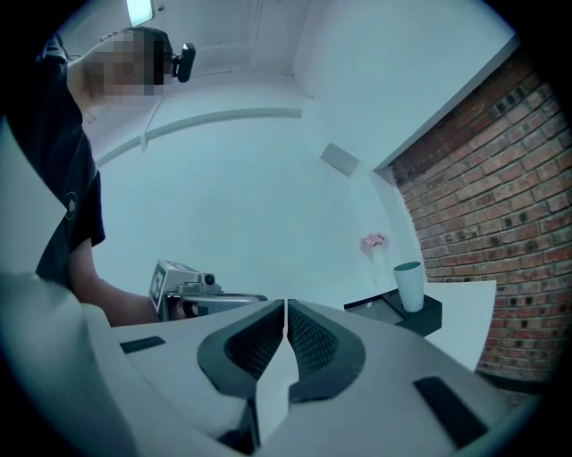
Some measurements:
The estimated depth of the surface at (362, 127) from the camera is 62.8 centimeters.
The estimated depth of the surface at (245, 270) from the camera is 56.9 centimeters.
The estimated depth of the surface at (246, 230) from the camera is 61.3 centimeters.
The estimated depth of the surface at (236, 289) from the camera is 54.0 centimeters.
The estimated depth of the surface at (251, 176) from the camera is 68.8 centimeters.
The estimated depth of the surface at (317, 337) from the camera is 6.5 centimeters.
